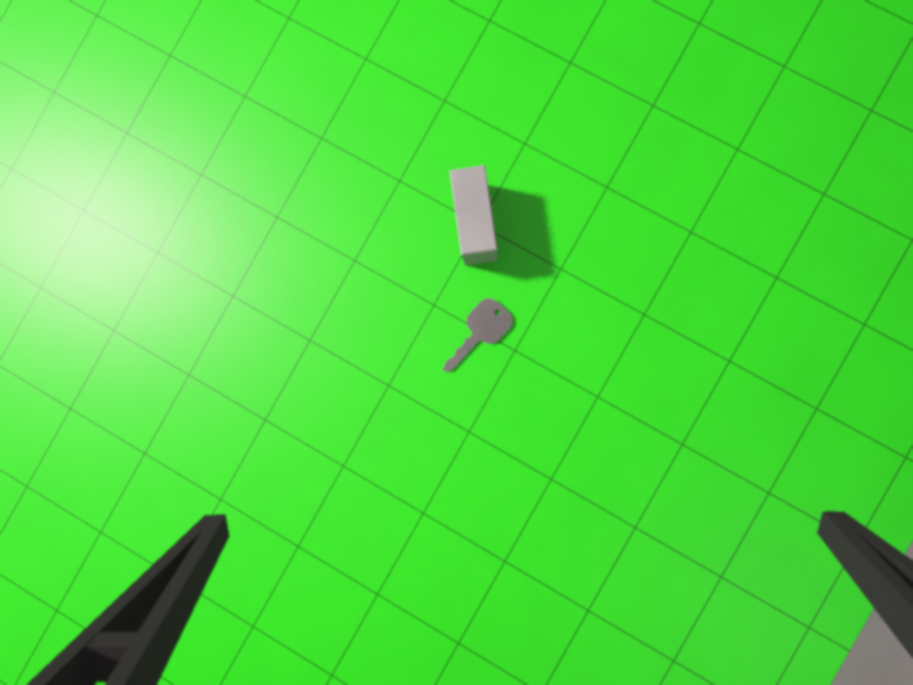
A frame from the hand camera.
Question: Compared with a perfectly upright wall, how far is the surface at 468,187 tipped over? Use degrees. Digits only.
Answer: 90

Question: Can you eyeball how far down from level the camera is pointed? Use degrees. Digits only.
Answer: 86

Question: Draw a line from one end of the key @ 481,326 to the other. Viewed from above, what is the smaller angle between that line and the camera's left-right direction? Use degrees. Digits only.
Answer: 47

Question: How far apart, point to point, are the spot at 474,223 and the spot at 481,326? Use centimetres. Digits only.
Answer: 7

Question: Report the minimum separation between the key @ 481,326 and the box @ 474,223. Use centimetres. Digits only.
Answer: 2

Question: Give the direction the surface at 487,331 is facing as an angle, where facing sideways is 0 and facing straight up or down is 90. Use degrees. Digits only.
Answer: 90

